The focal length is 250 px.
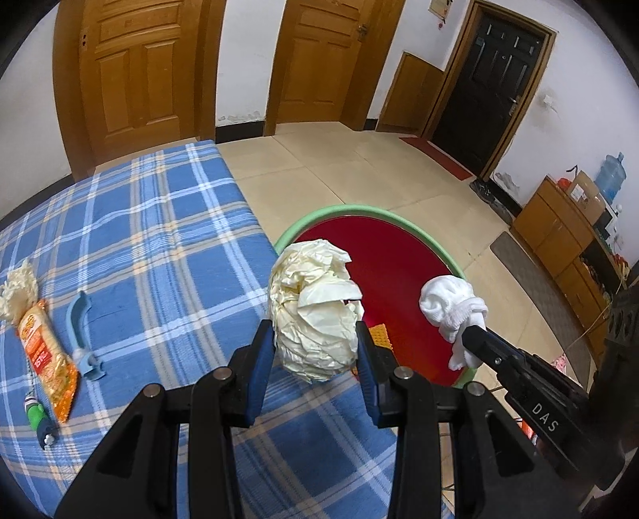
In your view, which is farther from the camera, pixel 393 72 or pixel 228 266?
pixel 393 72

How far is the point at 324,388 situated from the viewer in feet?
0.491

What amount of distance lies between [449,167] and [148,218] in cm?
245.6

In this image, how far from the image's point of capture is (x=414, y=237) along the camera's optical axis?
0.300 m

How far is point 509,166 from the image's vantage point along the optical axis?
1.663 metres

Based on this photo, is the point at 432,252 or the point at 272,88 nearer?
the point at 432,252

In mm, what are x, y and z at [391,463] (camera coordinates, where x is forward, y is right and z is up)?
(120, 51, -136)

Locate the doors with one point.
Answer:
(132, 76)

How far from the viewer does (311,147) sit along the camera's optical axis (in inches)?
60.79

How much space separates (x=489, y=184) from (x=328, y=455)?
2.640m

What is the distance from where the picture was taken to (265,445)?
0.119 meters

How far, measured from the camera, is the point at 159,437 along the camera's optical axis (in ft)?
0.148

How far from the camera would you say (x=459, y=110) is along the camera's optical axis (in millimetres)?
1921

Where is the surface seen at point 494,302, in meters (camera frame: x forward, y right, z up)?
(1.009, 0.911, -0.196)

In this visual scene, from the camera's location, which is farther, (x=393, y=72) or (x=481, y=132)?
(x=481, y=132)

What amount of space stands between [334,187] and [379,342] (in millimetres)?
1039

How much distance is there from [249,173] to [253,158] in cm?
17.3

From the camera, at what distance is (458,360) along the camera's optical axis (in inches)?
5.86
